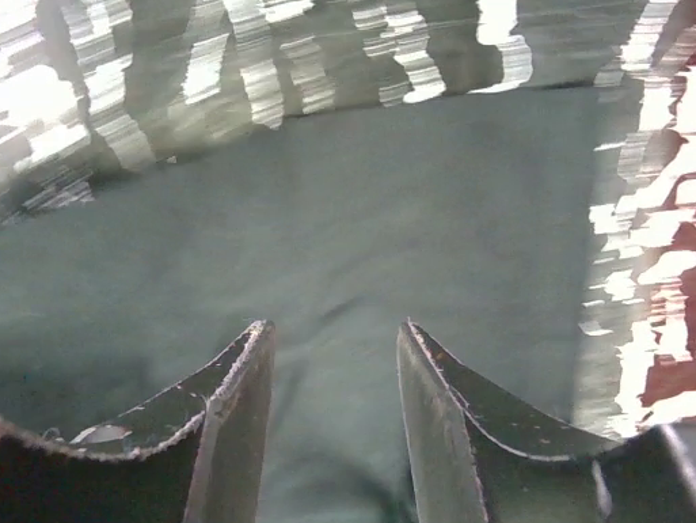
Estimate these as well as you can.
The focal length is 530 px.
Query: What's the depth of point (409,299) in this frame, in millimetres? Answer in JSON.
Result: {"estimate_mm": 266}
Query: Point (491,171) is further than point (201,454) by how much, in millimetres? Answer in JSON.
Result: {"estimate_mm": 166}
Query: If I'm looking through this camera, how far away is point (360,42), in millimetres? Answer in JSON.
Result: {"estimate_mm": 230}
